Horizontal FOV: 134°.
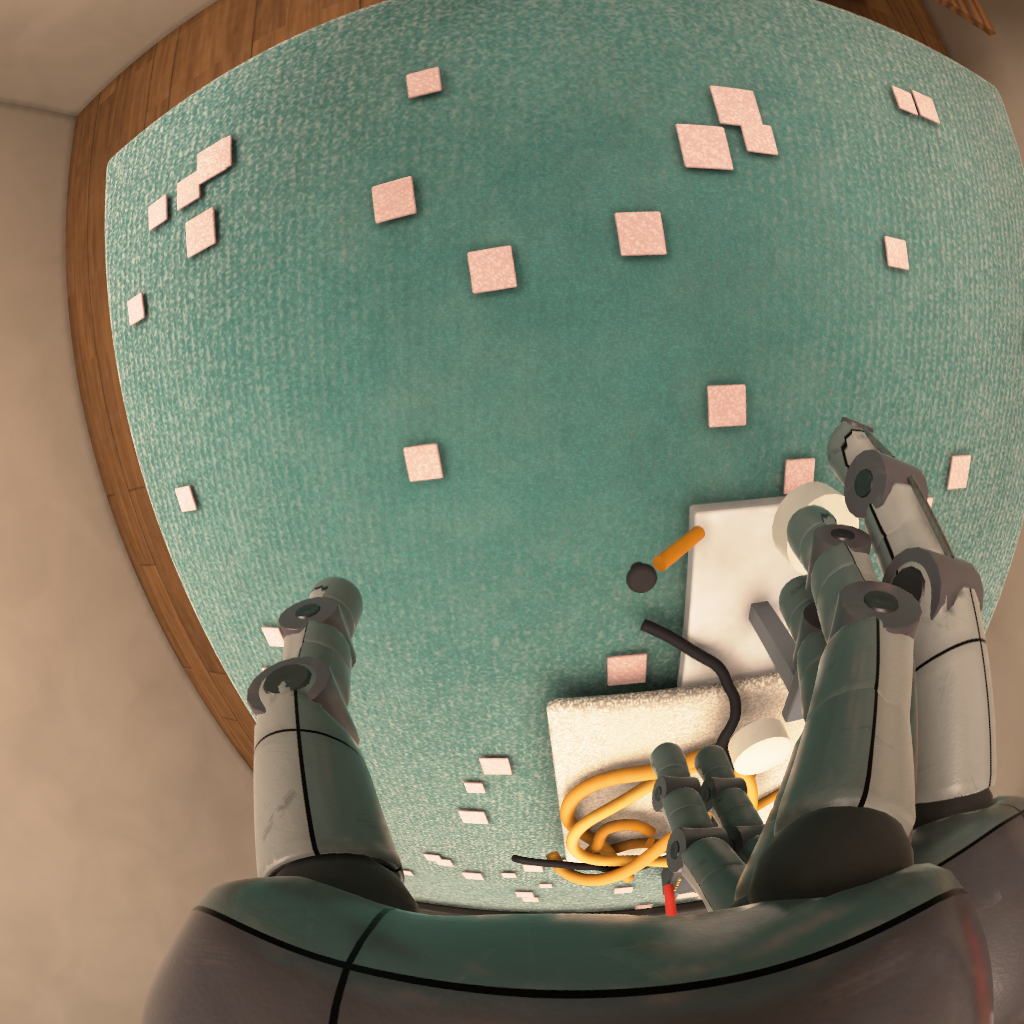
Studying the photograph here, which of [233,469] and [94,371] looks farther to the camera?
[94,371]

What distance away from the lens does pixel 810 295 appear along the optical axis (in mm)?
233

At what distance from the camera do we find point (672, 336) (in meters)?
0.260

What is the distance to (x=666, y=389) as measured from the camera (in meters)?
0.274

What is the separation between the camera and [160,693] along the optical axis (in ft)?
4.819

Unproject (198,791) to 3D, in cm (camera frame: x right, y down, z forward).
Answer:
(-159.0, 141.8, 150.4)

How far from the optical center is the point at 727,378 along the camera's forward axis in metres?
0.265

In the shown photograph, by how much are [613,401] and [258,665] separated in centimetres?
45.3

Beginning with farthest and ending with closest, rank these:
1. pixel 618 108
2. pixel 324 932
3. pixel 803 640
1. pixel 618 108
2. pixel 803 640
3. pixel 324 932

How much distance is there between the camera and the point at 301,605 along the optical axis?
0.374 feet

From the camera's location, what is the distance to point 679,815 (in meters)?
0.127

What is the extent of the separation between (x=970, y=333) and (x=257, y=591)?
0.715 m

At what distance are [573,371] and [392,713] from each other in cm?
37.4

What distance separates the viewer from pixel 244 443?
1.045 feet

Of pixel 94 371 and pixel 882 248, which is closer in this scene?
pixel 882 248

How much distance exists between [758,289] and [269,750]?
33.5 centimetres

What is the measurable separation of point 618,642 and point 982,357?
0.444m

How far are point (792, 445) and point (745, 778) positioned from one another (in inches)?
12.37

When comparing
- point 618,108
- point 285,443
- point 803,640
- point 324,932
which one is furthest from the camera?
point 285,443

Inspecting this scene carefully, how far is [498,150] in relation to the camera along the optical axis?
22.2 centimetres

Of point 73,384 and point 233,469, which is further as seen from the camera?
point 73,384

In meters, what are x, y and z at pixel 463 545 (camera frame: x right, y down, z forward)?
(-0.037, 0.025, 0.332)

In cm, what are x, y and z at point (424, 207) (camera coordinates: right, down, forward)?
(-5.9, -20.4, 24.1)
